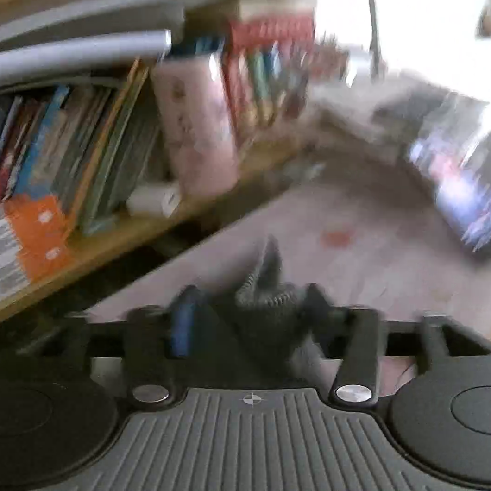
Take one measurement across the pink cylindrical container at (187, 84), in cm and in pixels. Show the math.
Real span ≈ 9.7 cm
Edge pixels: (163, 131), (229, 119)
Apparent span = √((229 − 163)² + (131 − 119)²) = 67 px
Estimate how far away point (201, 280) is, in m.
0.383
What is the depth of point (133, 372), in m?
0.064
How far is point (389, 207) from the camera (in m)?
0.464
